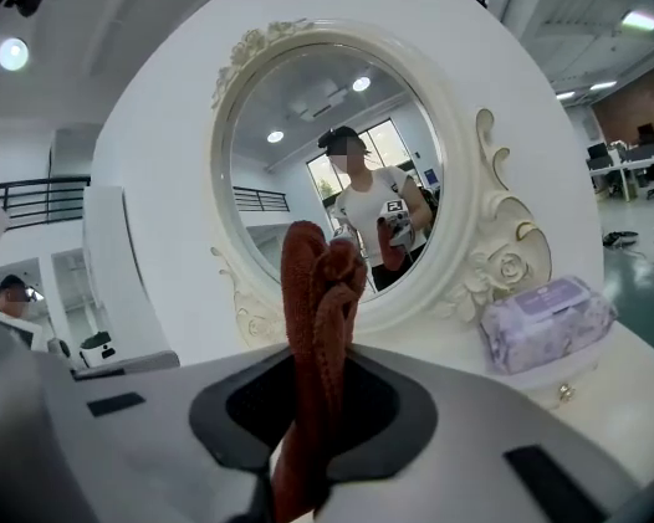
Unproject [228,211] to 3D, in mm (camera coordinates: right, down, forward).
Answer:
(-237, -117, 409)

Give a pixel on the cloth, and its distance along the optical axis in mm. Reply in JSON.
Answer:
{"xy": [318, 321], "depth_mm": 91}

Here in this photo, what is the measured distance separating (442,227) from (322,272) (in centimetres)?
23.2

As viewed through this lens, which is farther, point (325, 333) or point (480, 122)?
point (480, 122)

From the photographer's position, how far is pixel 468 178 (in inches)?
8.16

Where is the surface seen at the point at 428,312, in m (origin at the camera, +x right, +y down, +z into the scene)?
(0.163, 0.084, 0.282)

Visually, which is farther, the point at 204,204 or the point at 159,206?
the point at 159,206

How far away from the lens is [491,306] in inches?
9.09

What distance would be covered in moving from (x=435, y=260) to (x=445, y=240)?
0.033 metres

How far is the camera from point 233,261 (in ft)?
1.325

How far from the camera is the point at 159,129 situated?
0.479 metres

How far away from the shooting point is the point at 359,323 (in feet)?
1.109

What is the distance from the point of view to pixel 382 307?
0.317 meters

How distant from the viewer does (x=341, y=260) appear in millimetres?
98

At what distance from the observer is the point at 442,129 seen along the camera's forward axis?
20.5 cm

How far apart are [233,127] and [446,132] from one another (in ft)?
1.540

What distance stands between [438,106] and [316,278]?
29.4 centimetres

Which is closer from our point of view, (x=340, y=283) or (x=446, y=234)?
(x=340, y=283)

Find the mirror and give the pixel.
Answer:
[291, 153]
